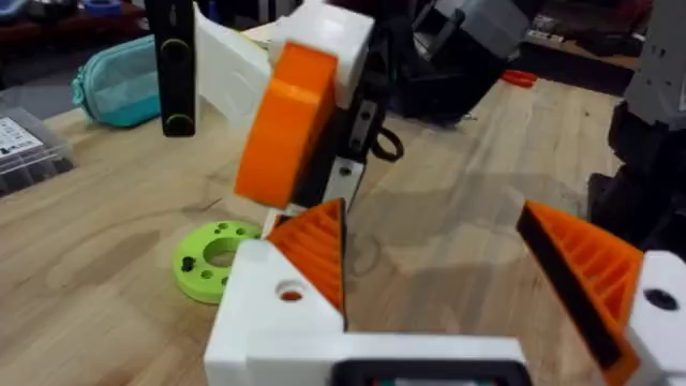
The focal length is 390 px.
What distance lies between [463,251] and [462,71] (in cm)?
19.1

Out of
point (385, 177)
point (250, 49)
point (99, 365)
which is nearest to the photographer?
point (250, 49)

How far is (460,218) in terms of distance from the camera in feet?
1.494

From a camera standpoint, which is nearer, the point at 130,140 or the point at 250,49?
the point at 250,49

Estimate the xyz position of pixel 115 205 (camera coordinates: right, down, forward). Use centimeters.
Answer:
(-24.3, 0.9, 42.2)

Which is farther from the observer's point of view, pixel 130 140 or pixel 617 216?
pixel 130 140

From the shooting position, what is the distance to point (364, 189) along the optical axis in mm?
485

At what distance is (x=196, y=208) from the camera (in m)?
0.429

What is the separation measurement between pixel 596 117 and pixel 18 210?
0.886 m

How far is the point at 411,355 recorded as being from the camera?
85 mm

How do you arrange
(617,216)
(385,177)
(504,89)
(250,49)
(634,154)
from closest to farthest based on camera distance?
(250,49) < (634,154) < (617,216) < (385,177) < (504,89)

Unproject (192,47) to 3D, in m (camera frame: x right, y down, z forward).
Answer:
(-0.109, -0.110, 0.288)

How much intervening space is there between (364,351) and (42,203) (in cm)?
46.0

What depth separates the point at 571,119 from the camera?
2.320 ft

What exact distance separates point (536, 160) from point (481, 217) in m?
0.188

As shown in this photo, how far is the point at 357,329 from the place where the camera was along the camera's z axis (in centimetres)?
32.7

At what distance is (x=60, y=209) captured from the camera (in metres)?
0.409

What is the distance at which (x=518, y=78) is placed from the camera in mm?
823

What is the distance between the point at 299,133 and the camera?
140 mm

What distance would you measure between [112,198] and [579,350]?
0.482m

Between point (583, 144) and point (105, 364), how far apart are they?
69.7cm

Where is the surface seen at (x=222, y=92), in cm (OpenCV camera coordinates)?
(-8.3, -7.4, 27.7)

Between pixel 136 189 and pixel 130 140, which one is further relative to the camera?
pixel 130 140
